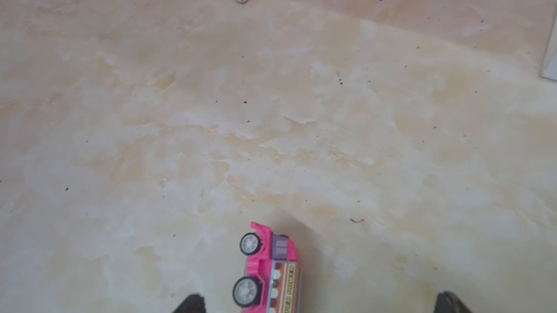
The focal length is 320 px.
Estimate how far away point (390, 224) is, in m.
0.196
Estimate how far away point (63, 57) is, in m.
0.340
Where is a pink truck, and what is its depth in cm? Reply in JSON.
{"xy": [265, 290], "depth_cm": 16.3}
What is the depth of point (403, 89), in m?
0.247
